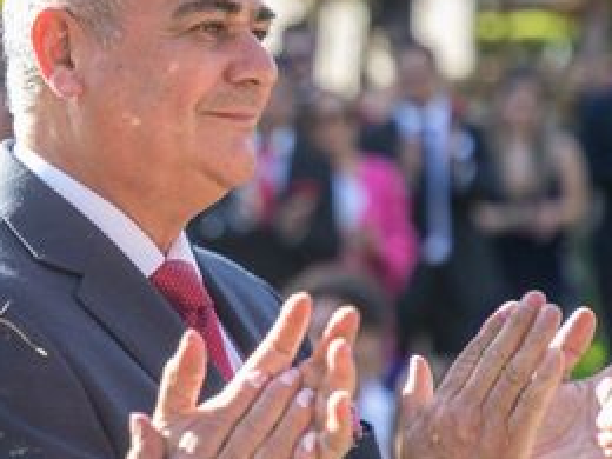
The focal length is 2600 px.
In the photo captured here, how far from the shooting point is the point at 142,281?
11.1 ft

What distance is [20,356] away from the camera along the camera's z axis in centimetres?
317

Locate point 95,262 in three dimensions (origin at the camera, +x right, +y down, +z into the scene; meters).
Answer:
(-0.27, 0.04, 3.35)

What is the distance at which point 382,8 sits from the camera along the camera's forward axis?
102 ft

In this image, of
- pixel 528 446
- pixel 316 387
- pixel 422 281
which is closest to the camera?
pixel 316 387

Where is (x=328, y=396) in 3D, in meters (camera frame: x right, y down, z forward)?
(0.02, 0.17, 2.60)

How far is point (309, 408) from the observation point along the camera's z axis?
2552 mm

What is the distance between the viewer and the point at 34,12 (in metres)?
3.51

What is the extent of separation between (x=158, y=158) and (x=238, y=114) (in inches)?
5.2

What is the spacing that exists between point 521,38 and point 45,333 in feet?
138

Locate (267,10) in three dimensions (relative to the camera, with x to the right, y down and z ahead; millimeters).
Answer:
(-53, -300, 3571)

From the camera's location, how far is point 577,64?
26.9 m

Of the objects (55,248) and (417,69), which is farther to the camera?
(417,69)

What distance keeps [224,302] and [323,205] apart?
9016mm

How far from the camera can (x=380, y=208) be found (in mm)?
13019

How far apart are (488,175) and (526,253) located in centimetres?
58

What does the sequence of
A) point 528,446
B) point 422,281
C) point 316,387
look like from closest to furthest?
point 316,387 < point 528,446 < point 422,281

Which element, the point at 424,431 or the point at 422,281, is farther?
the point at 422,281

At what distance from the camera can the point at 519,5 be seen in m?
39.2

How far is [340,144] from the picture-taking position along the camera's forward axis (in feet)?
42.2

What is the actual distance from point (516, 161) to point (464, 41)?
3020 cm

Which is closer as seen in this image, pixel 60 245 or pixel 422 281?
pixel 60 245

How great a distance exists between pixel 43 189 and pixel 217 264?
1.15 feet
